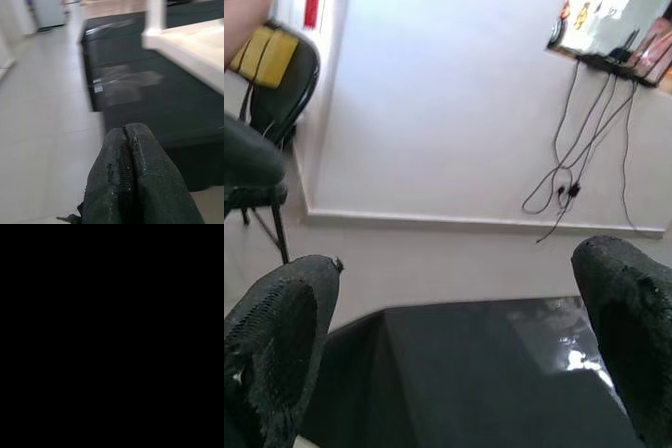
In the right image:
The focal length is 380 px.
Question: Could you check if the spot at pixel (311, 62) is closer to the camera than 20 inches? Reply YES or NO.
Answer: NO

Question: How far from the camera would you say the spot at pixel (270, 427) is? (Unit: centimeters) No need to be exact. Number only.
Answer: 6

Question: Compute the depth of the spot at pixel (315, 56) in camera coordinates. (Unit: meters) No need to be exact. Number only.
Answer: 0.77

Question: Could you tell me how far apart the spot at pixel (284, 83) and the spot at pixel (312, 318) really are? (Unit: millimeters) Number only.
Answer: 847

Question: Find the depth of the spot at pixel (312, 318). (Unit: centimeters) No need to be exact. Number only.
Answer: 8

